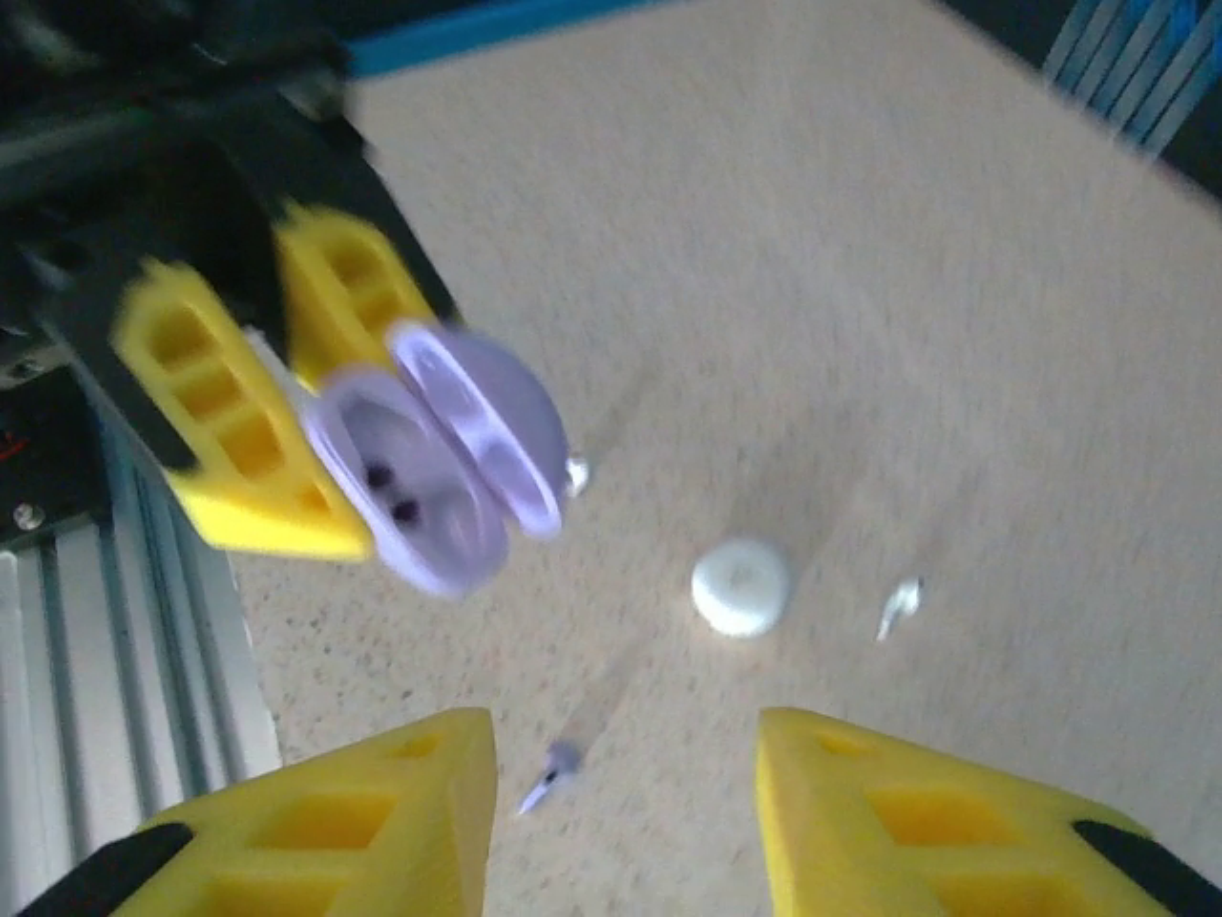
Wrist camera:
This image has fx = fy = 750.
[request] Starting at the middle of the photo, does the path to the white earbud at x=898, y=604 head away from or towards the right border?
a) away from b) towards
[reply] b
[request] If the picture were mirrored top-to-bottom, would the white round disc then sit nearer the top edge than the lavender earbud at x=550, y=774?
a) no b) yes
[reply] a
[request] If the image were rotated 90 degrees clockwise, would the lavender earbud at x=550, y=774 be above or below the white earbud at x=898, y=604?
a) below b) above
[reply] b
[request] Would choosing the lavender earbud at x=550, y=774 be an error if the request was for whichever of the lavender earbud at x=550, y=774 and the white round disc is further right in the image?
a) yes b) no
[reply] a
[request] Reading the image from its top edge downward, does the lavender earbud at x=550, y=774 come before the white round disc?
a) no b) yes
[reply] a
